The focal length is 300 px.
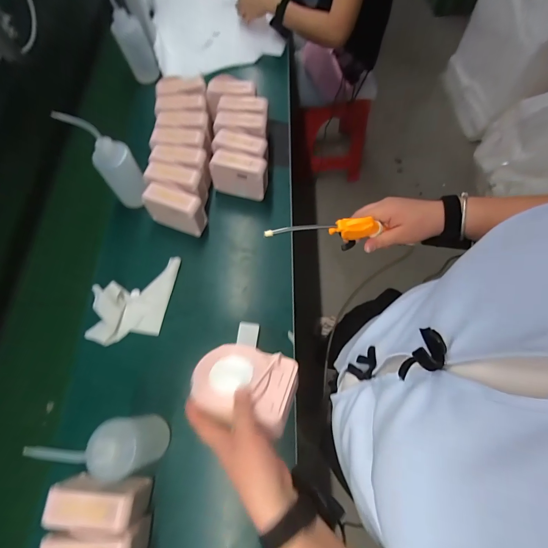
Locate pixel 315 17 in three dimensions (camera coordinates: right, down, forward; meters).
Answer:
(0.118, -0.732, 0.865)

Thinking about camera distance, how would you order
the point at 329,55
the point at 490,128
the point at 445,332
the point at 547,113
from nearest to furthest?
1. the point at 445,332
2. the point at 329,55
3. the point at 547,113
4. the point at 490,128

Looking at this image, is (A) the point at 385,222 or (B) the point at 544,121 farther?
(B) the point at 544,121

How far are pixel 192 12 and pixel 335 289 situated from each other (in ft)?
3.54

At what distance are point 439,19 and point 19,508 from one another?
2980mm

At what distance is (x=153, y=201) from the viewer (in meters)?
0.64

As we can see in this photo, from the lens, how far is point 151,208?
66.5cm

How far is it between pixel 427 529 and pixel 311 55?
1190 mm

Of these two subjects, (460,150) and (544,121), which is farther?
(460,150)

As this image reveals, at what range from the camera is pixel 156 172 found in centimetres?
65.7

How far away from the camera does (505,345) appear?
7.64 inches

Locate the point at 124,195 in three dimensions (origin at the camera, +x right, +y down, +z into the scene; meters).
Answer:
(-0.331, -0.175, 0.671)

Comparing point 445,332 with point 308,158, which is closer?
point 445,332

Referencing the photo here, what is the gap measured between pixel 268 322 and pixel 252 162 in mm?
348

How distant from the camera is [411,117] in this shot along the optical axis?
1.48 meters

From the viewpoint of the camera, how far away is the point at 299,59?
3.671 ft

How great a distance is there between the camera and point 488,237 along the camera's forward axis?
10.79 inches

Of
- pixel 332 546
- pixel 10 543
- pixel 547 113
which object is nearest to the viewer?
pixel 332 546

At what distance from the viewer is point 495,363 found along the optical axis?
0.656 ft

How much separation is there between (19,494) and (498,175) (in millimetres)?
1882

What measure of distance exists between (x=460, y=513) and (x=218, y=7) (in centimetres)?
138.5

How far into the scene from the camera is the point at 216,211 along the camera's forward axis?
735mm

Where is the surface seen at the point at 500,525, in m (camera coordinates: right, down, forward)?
(0.114, 0.127, 0.153)
